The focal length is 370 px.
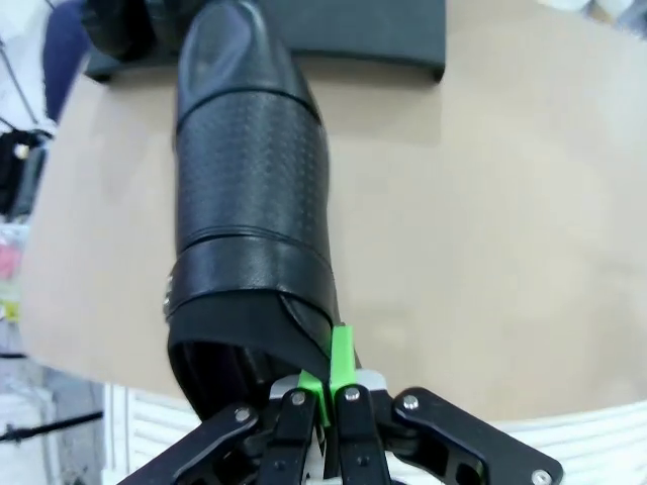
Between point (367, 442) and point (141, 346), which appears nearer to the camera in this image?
point (367, 442)

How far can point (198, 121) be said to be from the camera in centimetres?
14.5

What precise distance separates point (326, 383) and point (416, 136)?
0.334 meters

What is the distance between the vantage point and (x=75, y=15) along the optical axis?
25.84 inches

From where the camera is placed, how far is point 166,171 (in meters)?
0.395

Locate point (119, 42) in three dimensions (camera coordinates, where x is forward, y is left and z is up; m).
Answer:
(0.319, 0.232, 0.231)

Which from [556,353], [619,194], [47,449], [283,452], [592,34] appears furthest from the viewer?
[47,449]

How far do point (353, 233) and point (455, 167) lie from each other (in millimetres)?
136

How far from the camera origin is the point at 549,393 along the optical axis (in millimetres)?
326

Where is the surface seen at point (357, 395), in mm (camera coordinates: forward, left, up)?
(105, -9, -45)

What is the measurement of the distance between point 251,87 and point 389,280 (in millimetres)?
256

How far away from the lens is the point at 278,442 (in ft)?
0.292

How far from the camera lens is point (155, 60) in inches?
14.02

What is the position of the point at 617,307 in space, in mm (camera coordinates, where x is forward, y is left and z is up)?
(337, -348, -71)

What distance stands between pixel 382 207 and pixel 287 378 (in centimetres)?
27.8

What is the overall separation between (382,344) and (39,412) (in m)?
1.702

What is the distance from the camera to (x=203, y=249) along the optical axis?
125mm

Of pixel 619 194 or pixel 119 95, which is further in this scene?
pixel 119 95

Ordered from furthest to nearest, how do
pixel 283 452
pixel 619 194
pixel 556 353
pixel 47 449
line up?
pixel 47 449
pixel 619 194
pixel 556 353
pixel 283 452

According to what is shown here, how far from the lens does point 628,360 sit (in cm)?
32.3

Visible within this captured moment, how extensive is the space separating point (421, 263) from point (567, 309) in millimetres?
181

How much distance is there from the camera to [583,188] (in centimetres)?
36.5

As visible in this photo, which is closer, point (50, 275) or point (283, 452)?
point (283, 452)
